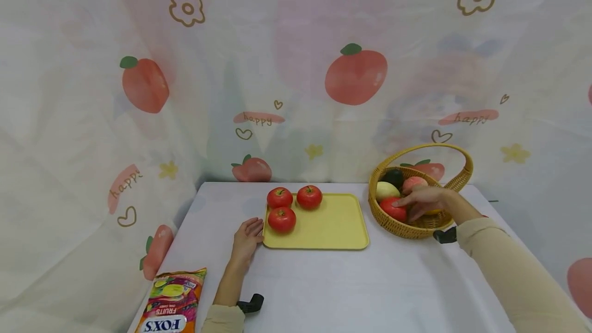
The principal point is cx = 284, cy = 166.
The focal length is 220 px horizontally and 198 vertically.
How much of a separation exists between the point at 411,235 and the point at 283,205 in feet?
1.234

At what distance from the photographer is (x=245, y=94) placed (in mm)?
614

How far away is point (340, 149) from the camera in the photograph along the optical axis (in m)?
0.727

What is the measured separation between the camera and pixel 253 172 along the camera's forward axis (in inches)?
33.07

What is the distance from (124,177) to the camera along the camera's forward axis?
49.3 cm

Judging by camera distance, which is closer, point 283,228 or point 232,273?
point 232,273

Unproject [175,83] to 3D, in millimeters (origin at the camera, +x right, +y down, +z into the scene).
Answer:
(-301, -255, 615)

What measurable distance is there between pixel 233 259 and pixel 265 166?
39.2cm

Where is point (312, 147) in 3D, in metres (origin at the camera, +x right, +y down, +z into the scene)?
(0.089, -0.068, 0.717)

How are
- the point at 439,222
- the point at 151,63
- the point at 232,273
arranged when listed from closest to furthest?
the point at 232,273 → the point at 151,63 → the point at 439,222

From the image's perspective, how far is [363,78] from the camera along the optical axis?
568 millimetres

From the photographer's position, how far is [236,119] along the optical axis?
687 mm

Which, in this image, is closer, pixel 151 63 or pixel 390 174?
pixel 151 63

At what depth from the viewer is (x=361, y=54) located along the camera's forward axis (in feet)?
1.726

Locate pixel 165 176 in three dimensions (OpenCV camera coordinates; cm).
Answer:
(-36.5, 3.2, 67.9)

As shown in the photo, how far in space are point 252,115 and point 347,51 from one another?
12.19 inches

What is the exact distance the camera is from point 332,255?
61.3 cm

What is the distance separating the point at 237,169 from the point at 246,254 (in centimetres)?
37.0

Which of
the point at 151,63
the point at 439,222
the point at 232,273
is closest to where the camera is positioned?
the point at 232,273

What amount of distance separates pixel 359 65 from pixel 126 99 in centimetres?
57.3

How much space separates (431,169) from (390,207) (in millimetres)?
255

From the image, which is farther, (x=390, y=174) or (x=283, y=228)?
(x=390, y=174)

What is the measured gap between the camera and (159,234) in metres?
0.617
